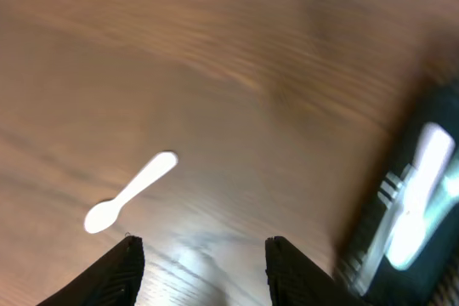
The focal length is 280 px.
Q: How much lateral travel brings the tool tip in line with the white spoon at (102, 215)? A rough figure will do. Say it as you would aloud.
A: left by fourteen centimetres
